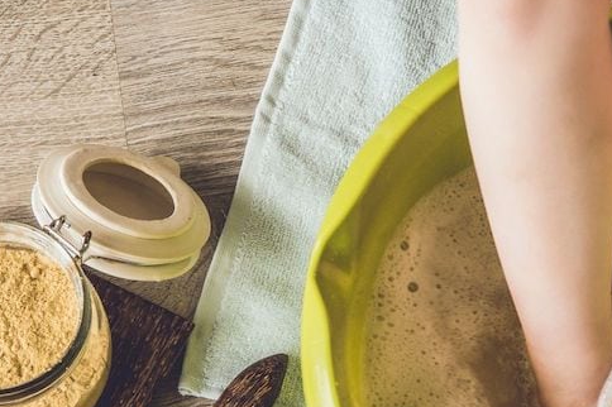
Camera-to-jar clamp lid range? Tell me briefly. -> Around 78.1 cm.
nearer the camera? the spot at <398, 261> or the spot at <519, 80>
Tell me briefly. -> The closer one is the spot at <519, 80>.
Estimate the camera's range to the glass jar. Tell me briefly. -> I'd say 70.5 cm.
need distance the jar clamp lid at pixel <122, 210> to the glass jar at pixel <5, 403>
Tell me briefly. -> roughly 13.6 cm
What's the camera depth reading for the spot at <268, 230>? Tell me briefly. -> The spot at <268, 230> sits about 80.7 cm away.
